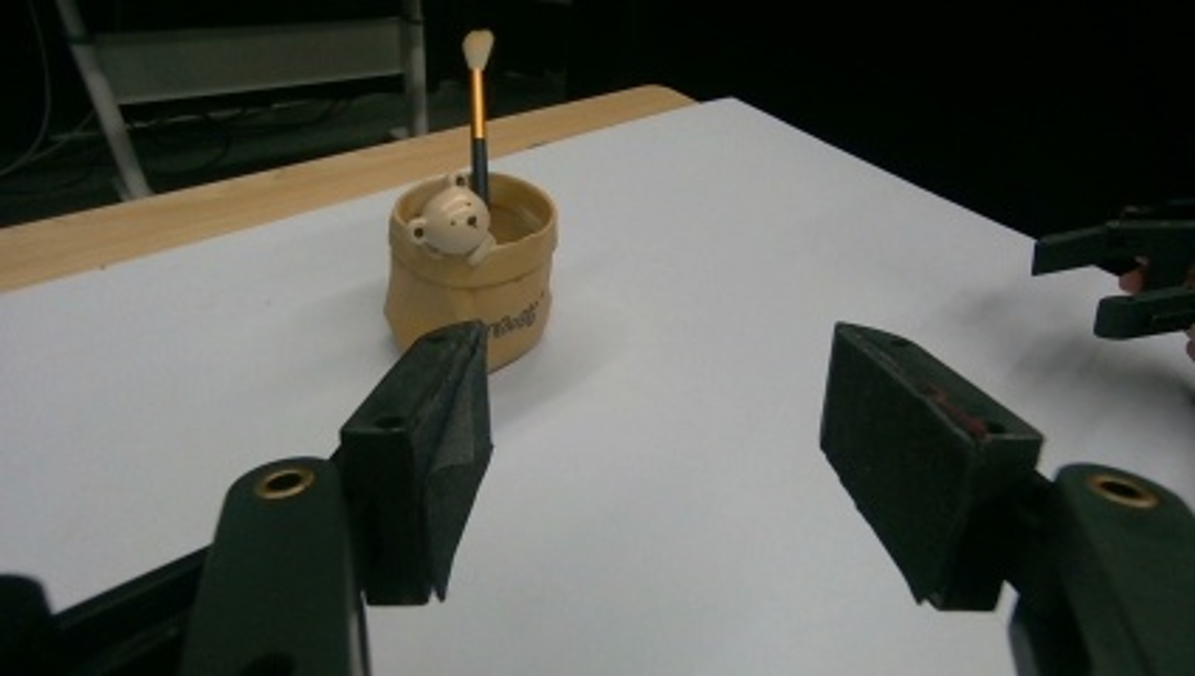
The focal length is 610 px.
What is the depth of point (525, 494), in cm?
26.5
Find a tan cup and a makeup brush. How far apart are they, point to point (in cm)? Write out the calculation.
Tan cup: at (446, 291), depth ≈ 27.3 cm
Makeup brush: at (480, 40), depth ≈ 30.3 cm
Offset across the image ≈ 12.8 cm
Depth offset = 30.3 - 27.3 = 3.0 cm
Distance = sqrt(offset across the image^2 + depth offset^2) = sqrt(12.8^2 + 3.0^2) = 13.1 cm
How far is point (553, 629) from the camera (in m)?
0.223
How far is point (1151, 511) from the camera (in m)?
0.061
